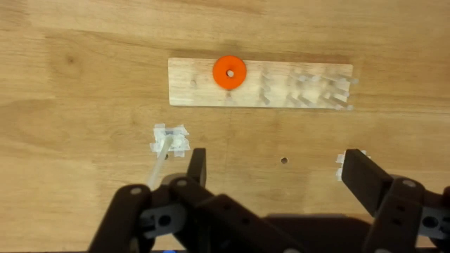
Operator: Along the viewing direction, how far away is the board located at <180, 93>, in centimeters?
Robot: It's about 29.6cm away.
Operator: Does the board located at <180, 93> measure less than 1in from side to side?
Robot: Nope
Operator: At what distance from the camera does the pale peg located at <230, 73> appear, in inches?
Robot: Around 11.4in.
